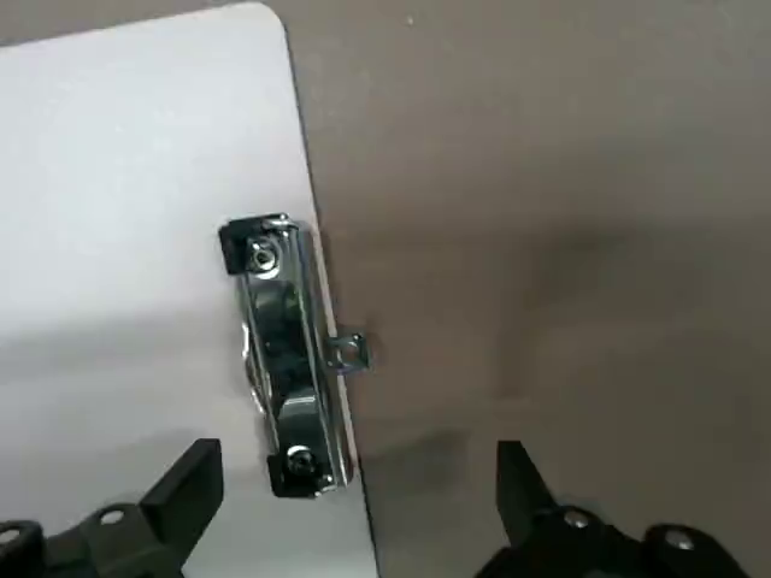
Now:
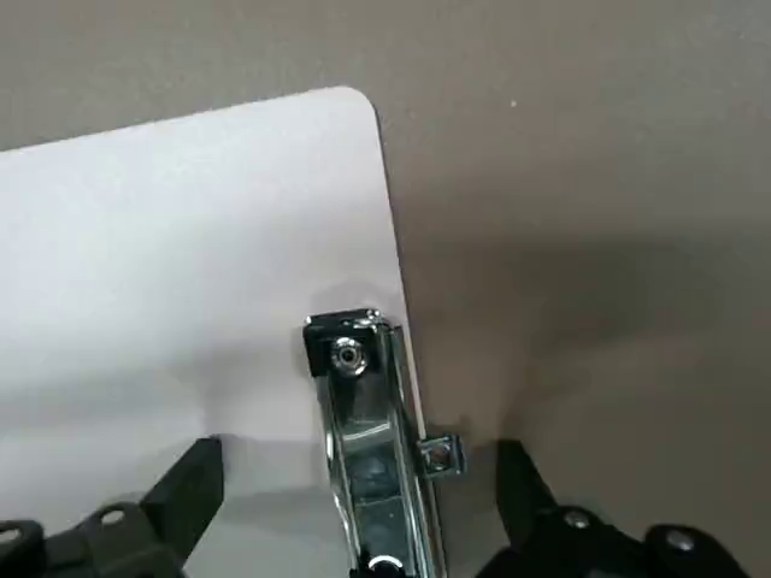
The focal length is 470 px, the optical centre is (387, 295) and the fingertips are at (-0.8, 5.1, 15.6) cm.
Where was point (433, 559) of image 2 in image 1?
[341, 450]
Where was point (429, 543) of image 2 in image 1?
[338, 434]
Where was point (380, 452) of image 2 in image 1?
[289, 334]
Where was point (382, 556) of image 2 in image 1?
[298, 446]
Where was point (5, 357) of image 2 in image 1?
out of view
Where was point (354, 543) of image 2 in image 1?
[273, 433]
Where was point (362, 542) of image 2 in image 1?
[280, 435]
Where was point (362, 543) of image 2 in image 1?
[280, 436]
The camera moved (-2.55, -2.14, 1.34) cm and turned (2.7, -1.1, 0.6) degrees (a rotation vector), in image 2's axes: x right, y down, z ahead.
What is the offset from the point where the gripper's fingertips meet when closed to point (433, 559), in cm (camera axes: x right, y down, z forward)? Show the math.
Match in image 1: (341, 450)
Lens distortion: small
With the camera's turn undone = (341, 450) rotated by (-2.7, 1.1, -0.6) degrees = (351, 475)
Parallax in y = 475 − 559 = -84 px
Pixels from centre = 475 − 295 = 180 px
Depth = (focal length × move down − pixels from centre × move ahead) ÷ parallax = (470 × (-2.14) − 180 × 1.34) ÷ (-84) = (-1005.8 − 241.2) ÷ (-84) = -1247 ÷ (-84) = 14.8 cm
Right of the camera = (x − centre x) × depth ÷ focal length = (433 − 387) × 14.8 ÷ 470 = 1.4 cm
Down from the camera = (y − centre y) × depth ÷ focal length = (559 − 295) × 14.8 ÷ 470 = 8.3 cm
Offset = (right, down, depth) − fingertips = (1.4, 8.3, 14.8) − (-0.8, 5.1, 15.6) = (2.2, 3.2, -0.8) cm
If I closed now, would that point be between the fingertips? no
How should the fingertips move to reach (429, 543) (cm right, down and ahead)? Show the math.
Match in image 1: (338, 434)
Lens distortion: small
With the camera's turn undone = (338, 434) rotated by (-2.7, 1.1, -0.6) degrees = (348, 459)
Parallax in y = 459 − 543 = -84 px
Pixels from centre = 459 − 295 = 164 px
Depth = (focal length × move down − pixels from centre × move ahead) ÷ parallax = (470 × (-2.14) − 164 × 1.34) ÷ (-84) = (-1005.8 − 219.76) ÷ (-84) = -1225.56 ÷ (-84) = 14.6 cm
Right of the camera = (x − centre x) × depth ÷ focal length = (429 − 387) × 14.6 ÷ 470 = 1.3 cm
Down from the camera = (y − centre y) × depth ÷ focal length = (543 − 295) × 14.6 ÷ 470 = 7.7 cm
Offset = (right, down, depth) − fingertips = (1.3, 7.7, 14.6) − (-0.8, 5.1, 15.6) = (2.1, 2.6, -1.0) cm
If I closed now, would that point be between the fingertips? no
